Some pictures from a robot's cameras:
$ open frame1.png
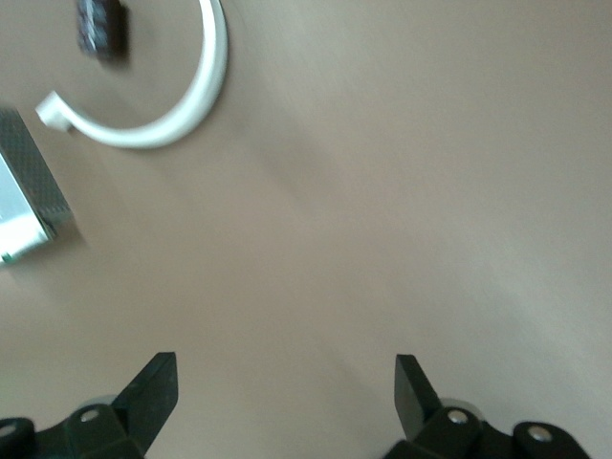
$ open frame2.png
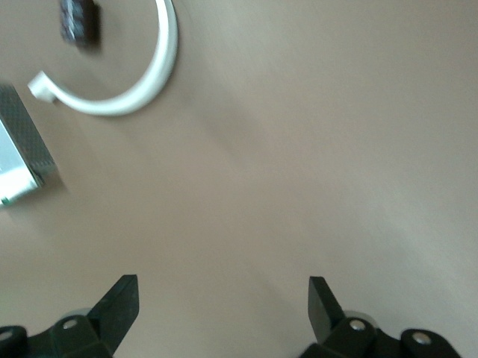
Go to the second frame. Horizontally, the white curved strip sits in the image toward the left.
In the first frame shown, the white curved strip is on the left.
